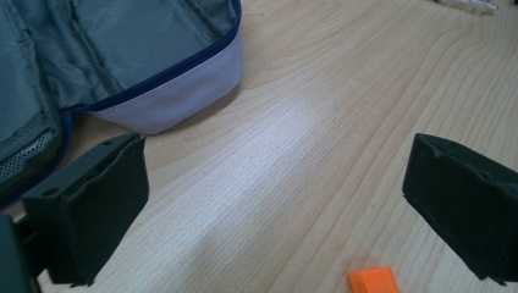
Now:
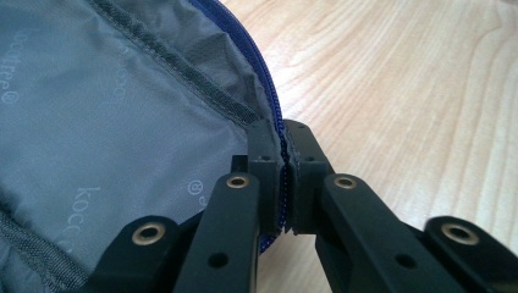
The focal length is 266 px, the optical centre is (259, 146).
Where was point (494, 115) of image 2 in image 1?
[439, 79]
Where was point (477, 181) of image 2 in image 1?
[417, 112]
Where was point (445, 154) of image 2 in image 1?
[398, 96]
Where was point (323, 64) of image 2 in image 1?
[325, 40]
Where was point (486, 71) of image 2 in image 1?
[441, 54]
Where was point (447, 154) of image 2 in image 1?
[400, 96]
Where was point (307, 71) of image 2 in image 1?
[314, 43]
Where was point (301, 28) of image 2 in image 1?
[314, 19]
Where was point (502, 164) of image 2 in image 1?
[438, 106]
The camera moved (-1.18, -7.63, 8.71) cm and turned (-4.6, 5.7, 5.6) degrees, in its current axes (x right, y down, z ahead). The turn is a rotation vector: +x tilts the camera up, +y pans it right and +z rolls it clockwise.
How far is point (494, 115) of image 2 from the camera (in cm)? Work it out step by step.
Same point in image 1: (439, 79)
Lens distortion: small
With the camera's turn undone = (439, 79) rotated by (4.6, -5.7, -5.6) degrees = (399, 45)
Parallax in x = 399 - 494 = -95 px
Pixels from centre = 399 - 259 = 140 px
Depth = (focal length * move right - pixels from centre * move ahead) / parallax = (266 * (-1.18) - 140 * 8.71) / (-95) = (-313.88 - 1219.4) / (-95) = -1533.28 / (-95) = 16.1 cm
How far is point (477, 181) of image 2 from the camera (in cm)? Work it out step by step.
Same point in image 1: (417, 112)
Lens distortion: small
With the camera's turn undone = (417, 112) rotated by (4.6, -5.7, -5.6) degrees = (380, 79)
Parallax in y = 79 - 181 = -102 px
Pixels from centre = 79 - 146 = -67 px
Depth = (focal length * move down - pixels from centre * move ahead) / parallax = (266 * (-7.63) - (-67) * 8.71) / (-102) = (-2029.58 - (-583.57)) / (-102) = -1446.01 / (-102) = 14.2 cm
